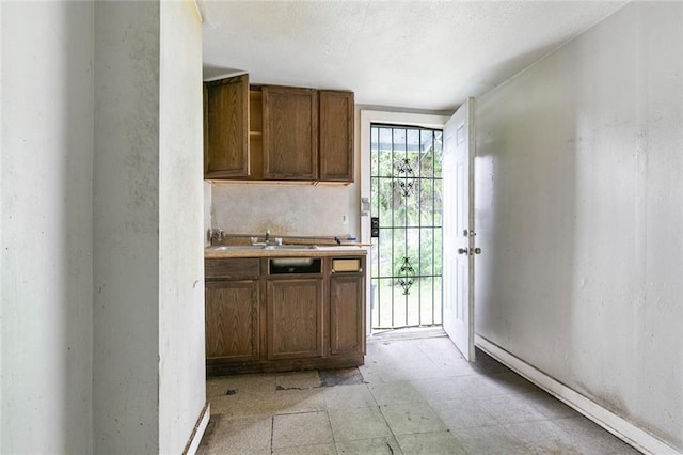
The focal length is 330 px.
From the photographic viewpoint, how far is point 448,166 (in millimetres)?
3184

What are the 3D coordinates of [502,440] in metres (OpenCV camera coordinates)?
(0.86, 1.14, 1.79)

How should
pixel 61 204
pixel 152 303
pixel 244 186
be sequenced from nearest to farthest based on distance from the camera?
pixel 61 204, pixel 152 303, pixel 244 186

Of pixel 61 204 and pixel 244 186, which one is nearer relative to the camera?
pixel 61 204

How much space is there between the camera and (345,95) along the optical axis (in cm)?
296

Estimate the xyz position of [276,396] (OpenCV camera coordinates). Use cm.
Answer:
(-43, 113, 224)

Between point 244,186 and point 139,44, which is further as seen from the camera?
point 244,186

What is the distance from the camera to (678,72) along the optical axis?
1551 millimetres

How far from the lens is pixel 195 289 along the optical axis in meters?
1.79

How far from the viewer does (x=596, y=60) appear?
77.5 inches

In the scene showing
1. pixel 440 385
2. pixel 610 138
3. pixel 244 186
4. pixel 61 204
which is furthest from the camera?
pixel 244 186

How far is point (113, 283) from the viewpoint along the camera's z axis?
1.25 metres

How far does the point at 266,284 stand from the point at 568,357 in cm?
210

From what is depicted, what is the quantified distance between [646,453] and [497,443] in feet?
2.28

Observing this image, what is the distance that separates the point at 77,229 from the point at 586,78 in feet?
8.92

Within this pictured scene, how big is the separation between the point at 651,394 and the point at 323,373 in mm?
1931

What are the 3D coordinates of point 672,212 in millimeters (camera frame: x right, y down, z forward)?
(1555, -73, 1570)

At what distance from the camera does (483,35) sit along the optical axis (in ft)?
6.84

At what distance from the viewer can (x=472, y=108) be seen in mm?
2619

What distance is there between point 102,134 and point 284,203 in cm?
197

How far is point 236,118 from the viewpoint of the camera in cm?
265

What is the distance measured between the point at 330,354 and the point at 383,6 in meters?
2.35

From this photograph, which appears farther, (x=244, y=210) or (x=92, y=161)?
(x=244, y=210)
